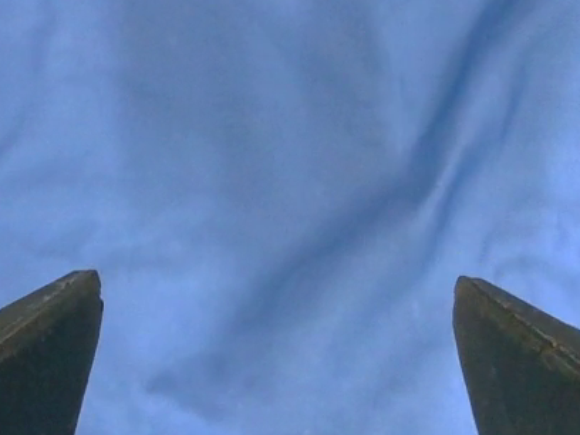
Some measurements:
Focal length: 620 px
- I want to know how far the surface at (158, 19) is from the camera.
- 0.223 m
- Depth estimate for the surface at (452, 262), please.
- 0.209 m
- Can you tell me which is farther away, the surface at (78, 41) or the surface at (486, 151)?
- the surface at (78, 41)
- What is the direct line distance between the surface at (310, 235) and the surface at (30, 110)?
- 0.127 m
- Has the surface at (30, 110) got more than 0.1 m of space between it and the camera? Yes or no?
- yes
- Less than 0.4 m from the camera: is that where the surface at (269, 46) is? Yes or no?
- yes
